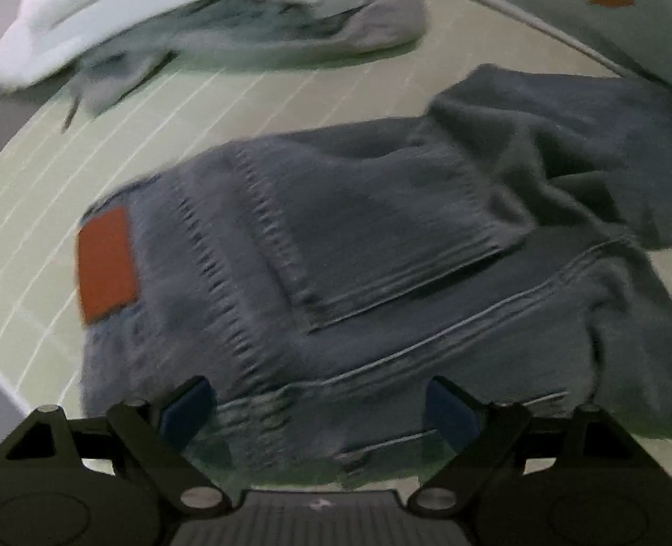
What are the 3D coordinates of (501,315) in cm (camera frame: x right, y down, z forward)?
(8.1, 2.1, 18.1)

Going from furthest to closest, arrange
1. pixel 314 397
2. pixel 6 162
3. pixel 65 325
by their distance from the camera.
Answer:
pixel 6 162 → pixel 65 325 → pixel 314 397

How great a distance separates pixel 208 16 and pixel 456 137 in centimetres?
23.5

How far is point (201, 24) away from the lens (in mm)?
282

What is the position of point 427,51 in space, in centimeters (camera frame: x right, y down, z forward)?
(9.1, -21.3, 33.2)

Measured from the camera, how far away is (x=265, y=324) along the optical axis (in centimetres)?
16.8

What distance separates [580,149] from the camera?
21.9cm

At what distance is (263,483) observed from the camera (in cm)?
17.5

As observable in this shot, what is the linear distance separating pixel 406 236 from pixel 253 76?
0.679 feet

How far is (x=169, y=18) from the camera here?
0.885 feet

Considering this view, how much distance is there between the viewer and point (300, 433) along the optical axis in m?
0.163

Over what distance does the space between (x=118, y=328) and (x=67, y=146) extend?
20.6 cm

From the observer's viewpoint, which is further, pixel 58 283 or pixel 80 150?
pixel 80 150

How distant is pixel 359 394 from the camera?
6.56 inches

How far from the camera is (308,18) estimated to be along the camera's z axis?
30.2 cm

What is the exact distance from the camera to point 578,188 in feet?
0.697

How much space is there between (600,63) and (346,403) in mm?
521

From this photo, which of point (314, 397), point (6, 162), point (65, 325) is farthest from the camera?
point (6, 162)

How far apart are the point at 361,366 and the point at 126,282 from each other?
0.389ft

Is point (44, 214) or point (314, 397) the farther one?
point (44, 214)

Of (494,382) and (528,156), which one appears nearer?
(494,382)

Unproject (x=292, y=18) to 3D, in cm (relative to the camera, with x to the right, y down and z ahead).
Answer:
(-3.5, -22.6, 29.7)

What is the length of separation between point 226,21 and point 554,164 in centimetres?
28.7
